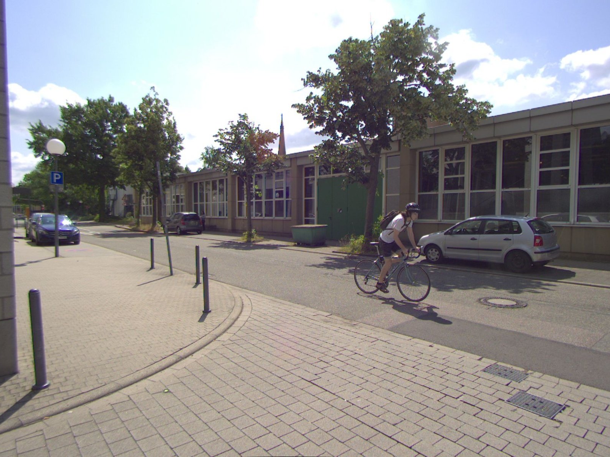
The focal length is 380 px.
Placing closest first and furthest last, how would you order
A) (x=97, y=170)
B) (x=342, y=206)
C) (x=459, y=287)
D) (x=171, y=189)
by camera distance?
1. (x=459, y=287)
2. (x=342, y=206)
3. (x=171, y=189)
4. (x=97, y=170)

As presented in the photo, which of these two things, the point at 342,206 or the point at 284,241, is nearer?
the point at 284,241

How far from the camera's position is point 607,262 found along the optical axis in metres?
11.0

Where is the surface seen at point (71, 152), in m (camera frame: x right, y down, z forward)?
(-33.48, -10.41, 52.42)

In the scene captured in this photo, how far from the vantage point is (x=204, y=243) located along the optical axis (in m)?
17.5

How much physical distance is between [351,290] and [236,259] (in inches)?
209

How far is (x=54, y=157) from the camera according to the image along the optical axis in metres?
55.1

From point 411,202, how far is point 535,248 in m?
7.54

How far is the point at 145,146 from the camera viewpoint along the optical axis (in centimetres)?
2959

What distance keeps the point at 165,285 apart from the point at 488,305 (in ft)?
20.1

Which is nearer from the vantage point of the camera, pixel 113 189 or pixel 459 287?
pixel 459 287

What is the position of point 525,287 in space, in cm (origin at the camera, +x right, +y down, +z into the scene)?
(459, 119, 802)

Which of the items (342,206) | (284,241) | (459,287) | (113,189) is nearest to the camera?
(459,287)

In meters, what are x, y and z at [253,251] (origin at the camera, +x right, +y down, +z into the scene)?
(-1.96, 0.85, 14.17)

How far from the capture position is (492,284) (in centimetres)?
832

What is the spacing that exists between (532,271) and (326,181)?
12804mm

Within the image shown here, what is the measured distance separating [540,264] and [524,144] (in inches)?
238

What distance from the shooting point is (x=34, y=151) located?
2049 inches

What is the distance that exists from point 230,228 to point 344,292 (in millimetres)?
22027

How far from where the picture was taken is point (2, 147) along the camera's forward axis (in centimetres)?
347

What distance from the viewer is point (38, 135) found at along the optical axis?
4974cm

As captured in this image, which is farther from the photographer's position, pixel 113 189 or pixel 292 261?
pixel 113 189

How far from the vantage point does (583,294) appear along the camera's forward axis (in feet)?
24.2
